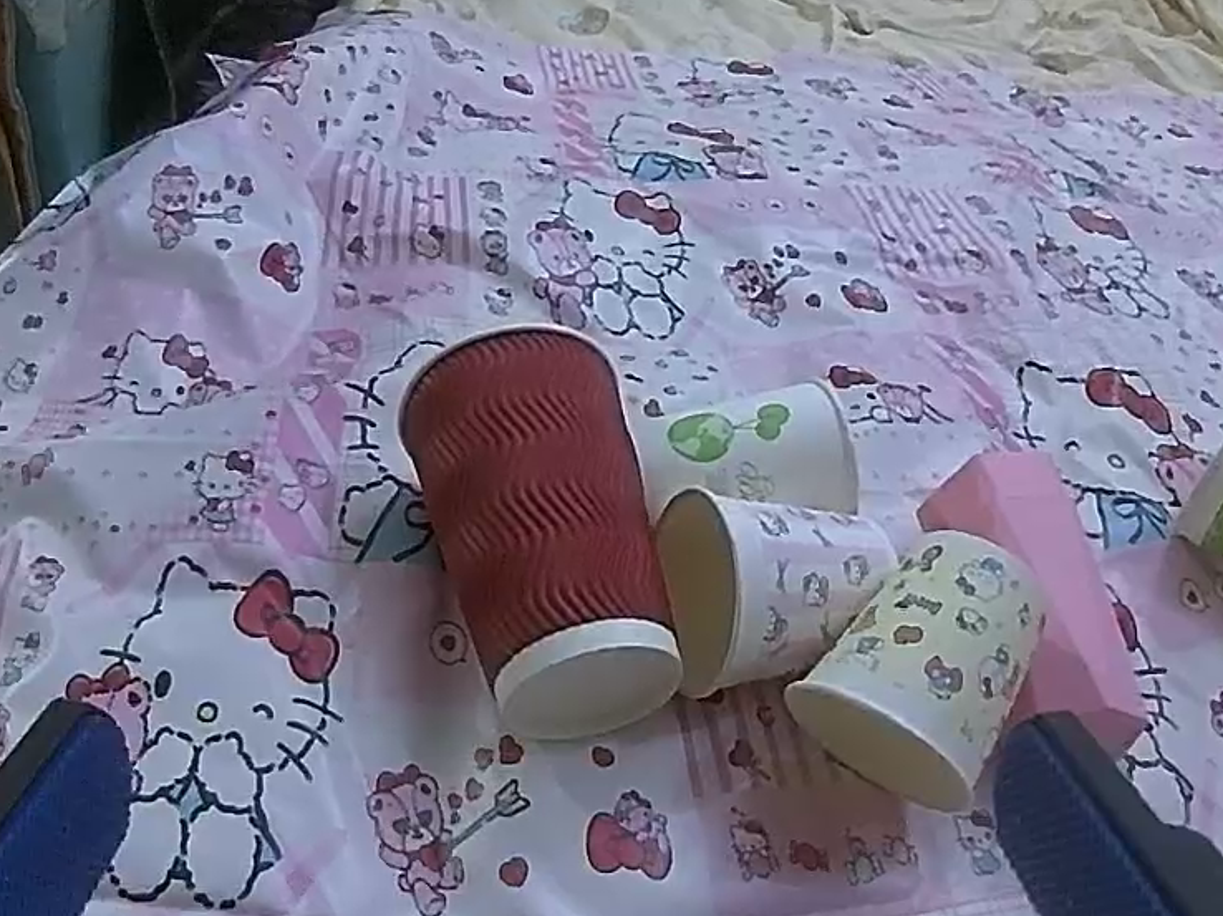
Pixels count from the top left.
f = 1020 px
The real-world width of the red ripple cup at column 511, row 424 is close to 6.8 cm.
In real life, the red ripple cup at column 511, row 424 is about 14.3 cm long.
Between the small printed white cup at column 915, row 693 and the red ripple cup at column 511, row 424, the lens is nearest to the small printed white cup.
